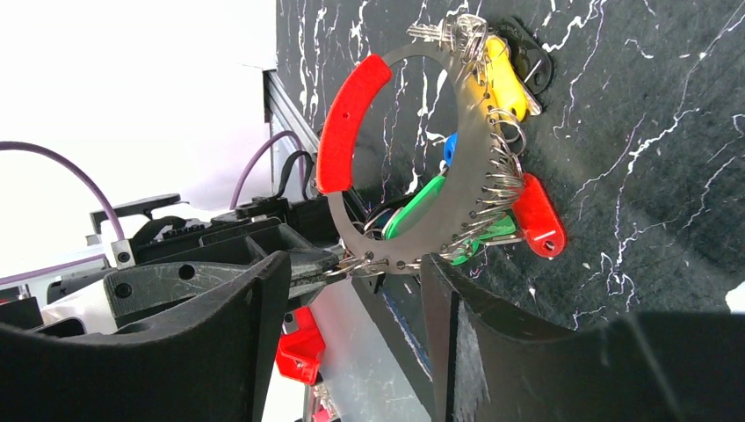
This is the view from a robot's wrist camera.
In this picture, the yellow key is left of the gripper or right?

Right, I think.

how far left-right is the red grip at 371,75 relative to the hand

Approximately 8 mm right.

Suppose you drive the end effector forward by 50 mm. Would you still come up short of the red grip at 371,75?

yes

